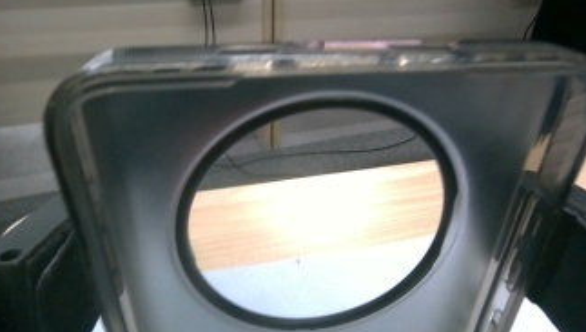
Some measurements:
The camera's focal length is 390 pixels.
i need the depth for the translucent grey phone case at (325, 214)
Roughly 29cm.
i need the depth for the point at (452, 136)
Roughly 6cm.
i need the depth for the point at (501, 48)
Roughly 6cm.
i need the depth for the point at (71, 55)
Roughly 110cm.
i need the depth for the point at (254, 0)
Roughly 119cm.
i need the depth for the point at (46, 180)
Roughly 143cm.
